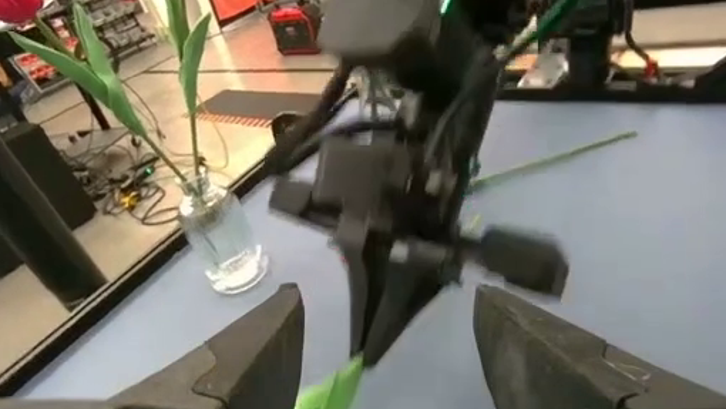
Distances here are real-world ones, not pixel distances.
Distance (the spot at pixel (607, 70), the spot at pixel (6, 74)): 373.4 centimeters.
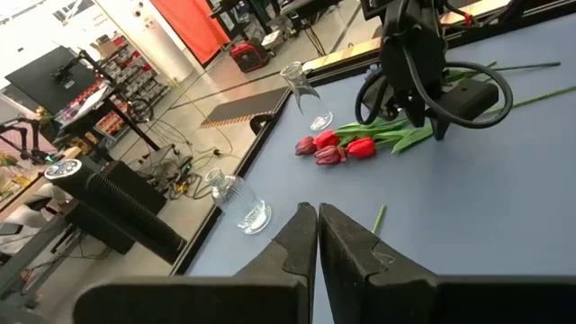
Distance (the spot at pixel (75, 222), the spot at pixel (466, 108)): 265.8 centimeters.
